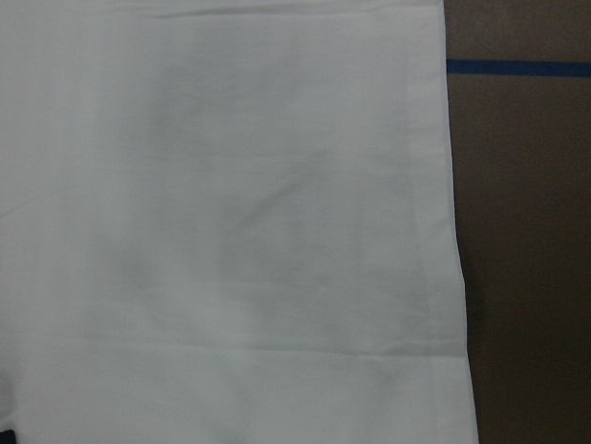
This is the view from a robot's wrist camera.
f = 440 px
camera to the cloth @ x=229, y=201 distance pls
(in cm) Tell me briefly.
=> The camera depth at the cloth @ x=229, y=201 is 29.6 cm.
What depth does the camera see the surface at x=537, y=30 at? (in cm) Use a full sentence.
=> From the look of it, the surface at x=537, y=30 is 29.2 cm from the camera.
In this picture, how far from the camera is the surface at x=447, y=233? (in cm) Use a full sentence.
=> The surface at x=447, y=233 lies at roughly 27.9 cm from the camera.
